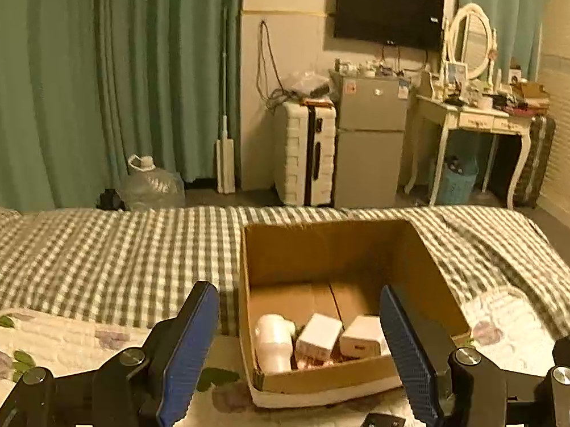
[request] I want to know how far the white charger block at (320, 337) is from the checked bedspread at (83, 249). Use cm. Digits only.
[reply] 36.7
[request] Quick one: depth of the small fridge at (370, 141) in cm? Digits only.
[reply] 187.1
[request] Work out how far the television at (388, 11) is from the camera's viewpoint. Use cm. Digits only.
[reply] 184.5
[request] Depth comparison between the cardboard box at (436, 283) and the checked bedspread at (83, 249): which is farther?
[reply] checked bedspread
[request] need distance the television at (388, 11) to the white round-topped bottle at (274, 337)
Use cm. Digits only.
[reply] 206.1
